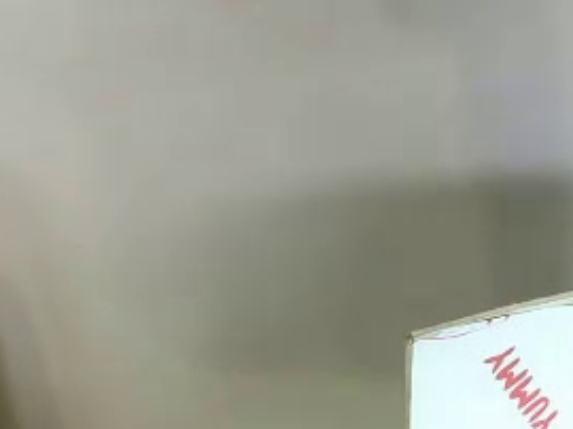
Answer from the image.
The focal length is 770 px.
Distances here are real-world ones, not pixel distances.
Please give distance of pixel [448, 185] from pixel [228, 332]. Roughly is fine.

Around 90 millimetres.

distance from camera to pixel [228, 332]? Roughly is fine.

262 millimetres, roughly.

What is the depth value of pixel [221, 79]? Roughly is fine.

Its depth is about 253 millimetres.

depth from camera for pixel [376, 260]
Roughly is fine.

It's 256 millimetres away.

